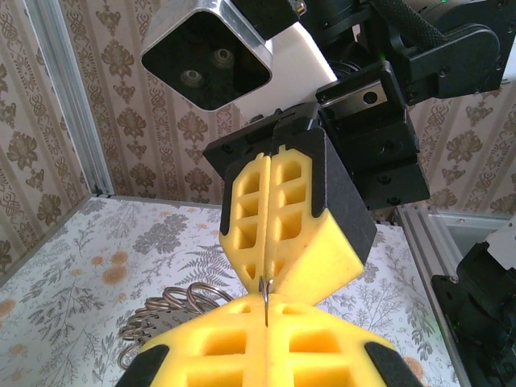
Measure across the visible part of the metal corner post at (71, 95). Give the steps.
Real span ≈ 5.6 cm
Endpoints: (58, 100), (85, 91)
Apparent span = √((85 - 58)² + (100 - 91)²) = 28 px
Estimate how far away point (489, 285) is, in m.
0.38
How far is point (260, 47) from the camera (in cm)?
12.3
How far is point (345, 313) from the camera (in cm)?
48.8
